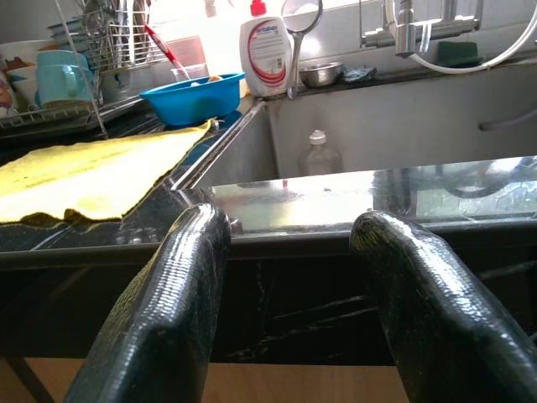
**Question:** Pretend the robot grabs the faucet and brings it to the steel bowl seen at (317, 75). Does the gripper carry it left or right in the frame?
**Answer:** Left

**Question:** Which 3D move takes the utensil seen at (303, 24) to the steel bowl seen at (317, 75), stated as camera left/right, up/down and forward/back distances?
**Answer:** Right: 0.027 m / down: 0.095 m / forward: 0.002 m

**Question:** Is the steel bowl seen at (317, 75) too broad to fit between fingers with a 0.07 m opening? Answer yes or no.
**Answer:** No

